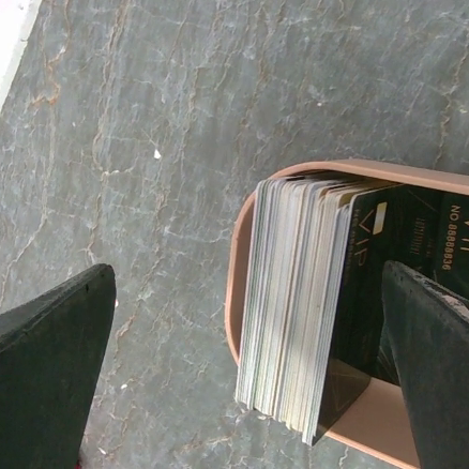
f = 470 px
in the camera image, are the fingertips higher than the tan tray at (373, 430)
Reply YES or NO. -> YES
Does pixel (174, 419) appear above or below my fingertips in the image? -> below
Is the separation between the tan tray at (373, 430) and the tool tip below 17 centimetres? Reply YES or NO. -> YES
